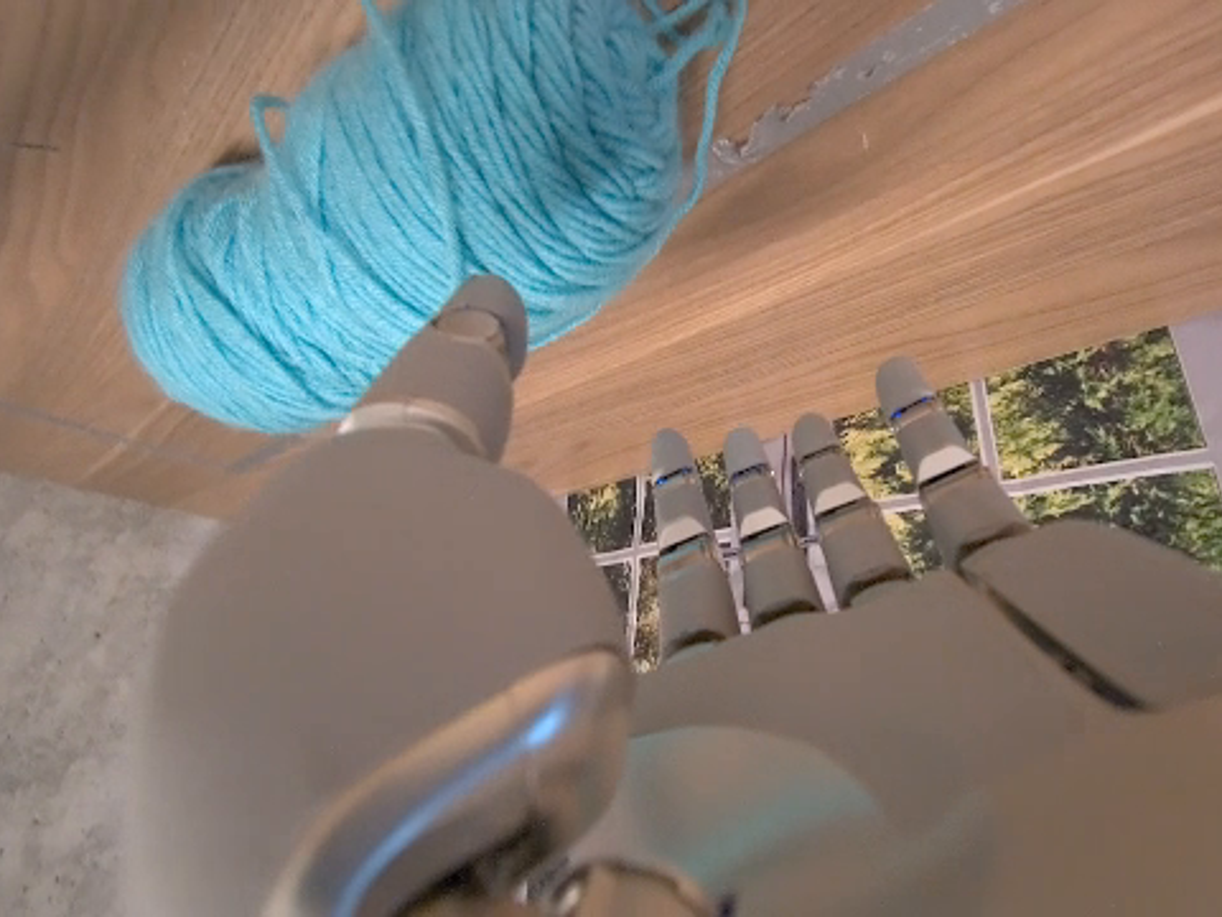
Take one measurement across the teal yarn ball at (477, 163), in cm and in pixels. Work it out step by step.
Physical span ≈ 26.9 cm
Opposite edges: (123, 291), (721, 76)
Span in the image = √((721 - 123)² + (291 - 76)²) = 635 px
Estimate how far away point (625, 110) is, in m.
0.167
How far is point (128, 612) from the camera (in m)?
0.693
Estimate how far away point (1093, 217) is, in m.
0.292
